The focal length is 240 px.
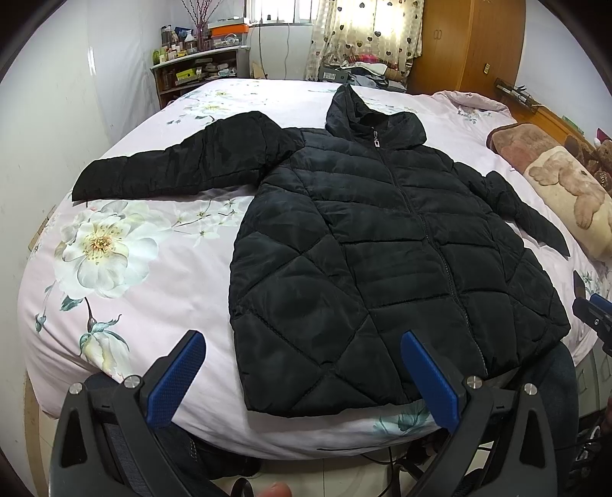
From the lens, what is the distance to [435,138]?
54.2 cm

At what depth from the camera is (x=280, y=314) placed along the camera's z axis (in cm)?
19.0

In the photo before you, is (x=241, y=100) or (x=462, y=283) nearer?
(x=462, y=283)

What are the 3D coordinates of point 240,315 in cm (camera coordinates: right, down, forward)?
(-5.3, 4.5, 19.3)

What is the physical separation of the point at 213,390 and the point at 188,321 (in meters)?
0.078

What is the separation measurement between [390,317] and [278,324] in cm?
10.9

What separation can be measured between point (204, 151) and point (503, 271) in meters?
0.495

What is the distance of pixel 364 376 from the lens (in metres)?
0.176

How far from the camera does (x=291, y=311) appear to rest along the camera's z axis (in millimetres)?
190

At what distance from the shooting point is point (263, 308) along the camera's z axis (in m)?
0.194

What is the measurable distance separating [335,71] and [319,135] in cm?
153.8

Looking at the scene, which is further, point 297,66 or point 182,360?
point 297,66

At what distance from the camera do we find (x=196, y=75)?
3.907 feet

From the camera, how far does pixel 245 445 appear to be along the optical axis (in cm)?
19.4

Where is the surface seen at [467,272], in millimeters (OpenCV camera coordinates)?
(210, 12, 246)

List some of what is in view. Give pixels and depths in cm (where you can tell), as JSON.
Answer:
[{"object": "wardrobe", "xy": [471, 42]}, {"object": "pink floral sheet", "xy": [134, 268], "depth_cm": 24.2}, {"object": "black quilted hooded jacket", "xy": [383, 249], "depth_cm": 26.0}]

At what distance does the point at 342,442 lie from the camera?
0.636 feet
